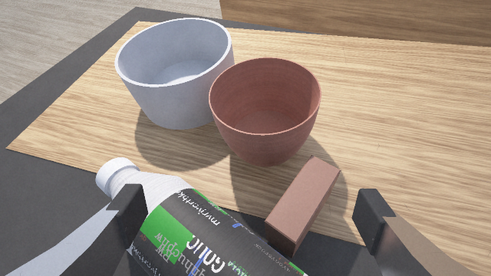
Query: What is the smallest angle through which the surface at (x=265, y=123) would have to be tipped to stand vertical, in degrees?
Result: 90
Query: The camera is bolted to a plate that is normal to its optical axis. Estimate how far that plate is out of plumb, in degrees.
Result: 53
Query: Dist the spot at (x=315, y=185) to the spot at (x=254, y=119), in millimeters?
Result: 112
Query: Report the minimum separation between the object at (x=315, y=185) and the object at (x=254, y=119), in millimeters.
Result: 15
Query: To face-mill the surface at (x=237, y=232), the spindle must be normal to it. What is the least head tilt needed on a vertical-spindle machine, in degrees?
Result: 47
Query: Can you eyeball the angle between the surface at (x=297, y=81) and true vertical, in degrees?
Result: 4
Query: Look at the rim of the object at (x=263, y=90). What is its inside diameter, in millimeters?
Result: 86
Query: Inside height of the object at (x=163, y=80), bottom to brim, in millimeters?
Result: 53
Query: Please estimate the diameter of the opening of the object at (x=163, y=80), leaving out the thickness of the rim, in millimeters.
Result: 112
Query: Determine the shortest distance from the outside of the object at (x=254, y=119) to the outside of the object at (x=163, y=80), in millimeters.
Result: 12
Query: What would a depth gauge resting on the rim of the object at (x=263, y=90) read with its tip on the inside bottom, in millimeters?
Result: 59
